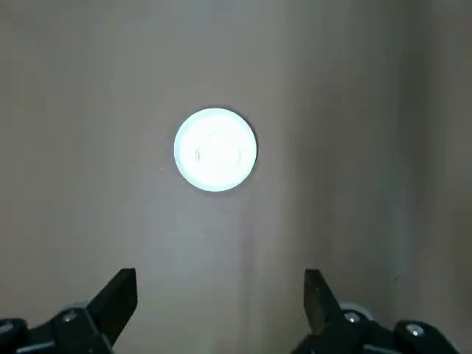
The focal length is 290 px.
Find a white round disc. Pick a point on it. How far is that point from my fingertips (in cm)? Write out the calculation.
Where the fingertips would meet: at (222, 273), depth ≈ 15.6 cm
White round disc: at (215, 145), depth ≈ 65.4 cm
Forward = object depth - fingertip depth = 65.4 - 15.6 = 49.8 cm
Right of the fingertips ≈ -4.1 cm
Down from the fingertips ≈ -13.1 cm
Distance = √(forward² + right² + down²) = √(49.8² + (-4.1)² + (-13.1)²) = 51.7 cm
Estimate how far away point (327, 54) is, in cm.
63.2
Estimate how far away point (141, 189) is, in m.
0.673
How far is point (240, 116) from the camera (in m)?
0.650
